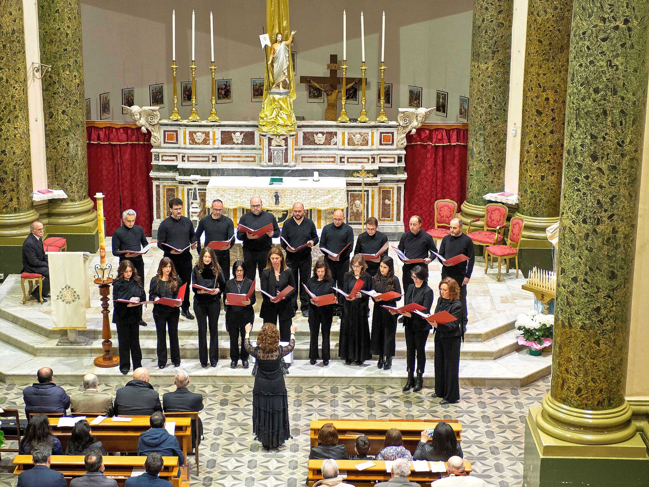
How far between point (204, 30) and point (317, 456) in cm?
1203

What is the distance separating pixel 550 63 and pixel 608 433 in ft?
22.4

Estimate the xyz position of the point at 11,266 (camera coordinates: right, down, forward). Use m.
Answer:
(-4.77, 0.35, 12.80)

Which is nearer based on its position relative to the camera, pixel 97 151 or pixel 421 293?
pixel 421 293

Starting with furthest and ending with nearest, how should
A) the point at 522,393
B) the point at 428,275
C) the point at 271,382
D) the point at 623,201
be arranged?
the point at 428,275, the point at 522,393, the point at 271,382, the point at 623,201

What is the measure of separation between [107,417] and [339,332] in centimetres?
350

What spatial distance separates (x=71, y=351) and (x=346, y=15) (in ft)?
32.0

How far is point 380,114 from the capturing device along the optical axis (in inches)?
595

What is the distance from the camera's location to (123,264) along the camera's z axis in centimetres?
939

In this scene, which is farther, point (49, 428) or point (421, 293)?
point (421, 293)

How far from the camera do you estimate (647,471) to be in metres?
6.89

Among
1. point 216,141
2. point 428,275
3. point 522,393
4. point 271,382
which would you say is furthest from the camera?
point 216,141

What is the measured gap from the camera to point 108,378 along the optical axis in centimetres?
979

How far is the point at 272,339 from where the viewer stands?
25.8 feet

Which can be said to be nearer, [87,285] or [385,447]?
[385,447]

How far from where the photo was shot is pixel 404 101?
56.6 ft

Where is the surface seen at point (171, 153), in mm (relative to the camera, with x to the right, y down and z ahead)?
(-2721, -1605, 14948)

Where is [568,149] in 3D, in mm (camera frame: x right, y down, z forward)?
(1973, -760, 6850)

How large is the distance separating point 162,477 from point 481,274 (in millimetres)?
7591

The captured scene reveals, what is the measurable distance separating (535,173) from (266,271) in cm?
505

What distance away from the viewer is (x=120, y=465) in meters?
6.83

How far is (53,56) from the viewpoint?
13430 mm

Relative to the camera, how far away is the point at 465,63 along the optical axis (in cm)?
1650
